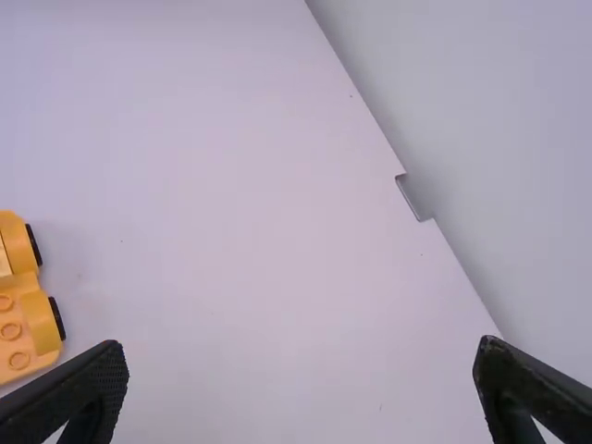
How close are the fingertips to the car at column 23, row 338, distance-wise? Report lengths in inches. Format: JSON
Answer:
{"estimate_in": 6.9}
